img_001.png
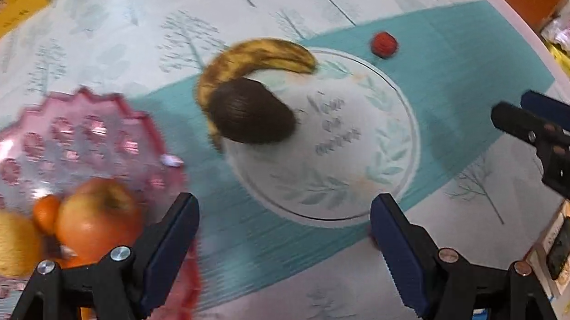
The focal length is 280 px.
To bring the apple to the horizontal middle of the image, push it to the right.
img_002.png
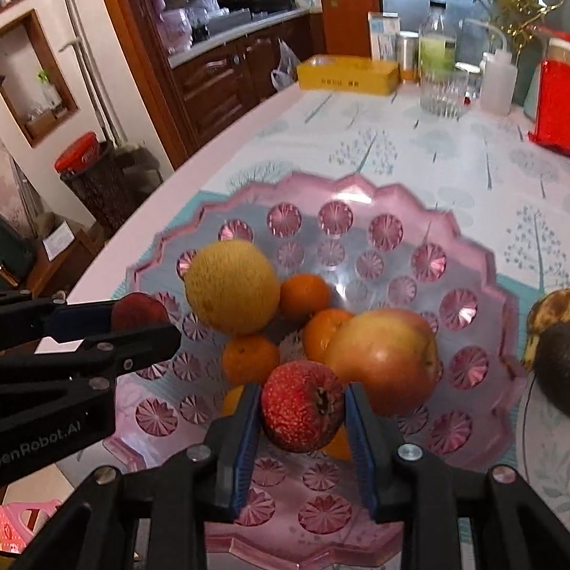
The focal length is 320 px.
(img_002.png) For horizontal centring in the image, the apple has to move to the left.
